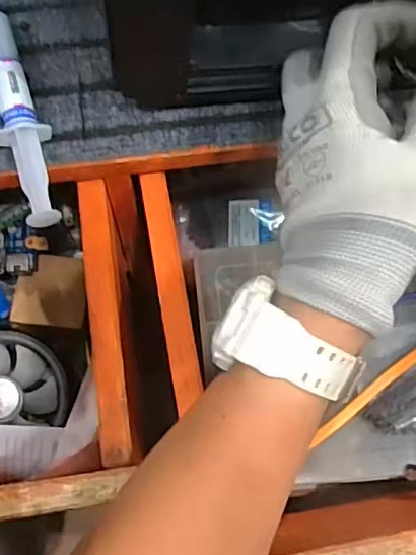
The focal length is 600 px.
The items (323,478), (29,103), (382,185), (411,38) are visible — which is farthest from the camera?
(323,478)

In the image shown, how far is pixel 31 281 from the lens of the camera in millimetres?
483

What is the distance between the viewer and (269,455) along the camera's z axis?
26.0cm

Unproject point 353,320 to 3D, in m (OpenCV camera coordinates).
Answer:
(0.063, 0.018, 0.259)

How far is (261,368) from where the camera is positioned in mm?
262

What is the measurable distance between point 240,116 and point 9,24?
0.173 m

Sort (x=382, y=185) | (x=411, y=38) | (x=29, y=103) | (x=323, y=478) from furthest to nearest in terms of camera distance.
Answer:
(x=323, y=478)
(x=29, y=103)
(x=411, y=38)
(x=382, y=185)

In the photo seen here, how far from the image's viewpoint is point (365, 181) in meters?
0.261

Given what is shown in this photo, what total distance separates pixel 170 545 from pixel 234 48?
31.3cm

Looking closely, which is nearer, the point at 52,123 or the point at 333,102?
the point at 333,102

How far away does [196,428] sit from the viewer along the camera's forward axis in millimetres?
276

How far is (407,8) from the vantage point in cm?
29.1

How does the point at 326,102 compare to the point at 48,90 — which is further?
the point at 48,90

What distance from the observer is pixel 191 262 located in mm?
478

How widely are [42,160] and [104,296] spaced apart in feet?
0.304

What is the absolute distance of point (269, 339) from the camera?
0.261 metres

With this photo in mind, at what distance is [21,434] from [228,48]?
0.308m

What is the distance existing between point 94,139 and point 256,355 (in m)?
0.196

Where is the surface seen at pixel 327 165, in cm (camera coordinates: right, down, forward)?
(5.4, -5.1, 27.0)

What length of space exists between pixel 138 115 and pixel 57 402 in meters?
0.227

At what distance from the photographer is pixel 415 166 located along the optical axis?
0.837 feet

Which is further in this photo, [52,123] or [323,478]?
[323,478]

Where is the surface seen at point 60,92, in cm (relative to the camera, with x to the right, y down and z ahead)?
(-9.9, -12.4, 39.5)
